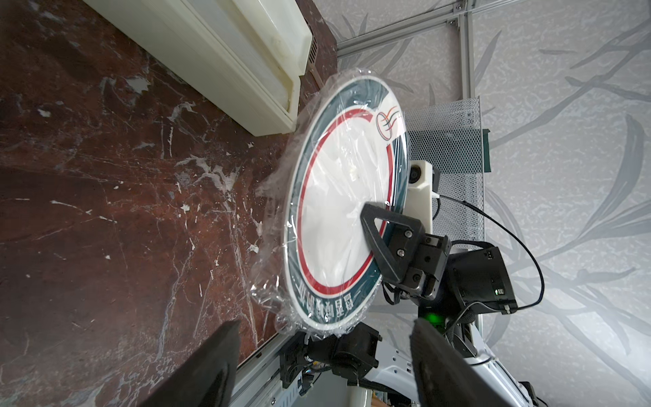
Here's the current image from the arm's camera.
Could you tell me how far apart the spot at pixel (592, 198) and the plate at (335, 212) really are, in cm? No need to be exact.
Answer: approx 73 centimeters
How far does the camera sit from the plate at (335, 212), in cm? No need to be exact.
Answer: Around 17 centimeters.
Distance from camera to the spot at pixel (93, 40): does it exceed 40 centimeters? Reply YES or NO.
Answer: NO
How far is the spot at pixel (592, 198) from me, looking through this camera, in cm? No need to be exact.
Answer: Its depth is about 54 centimeters.
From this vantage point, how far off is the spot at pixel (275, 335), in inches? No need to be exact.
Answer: Roughly 16 inches.
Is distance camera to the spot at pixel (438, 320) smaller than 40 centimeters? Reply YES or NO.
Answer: YES
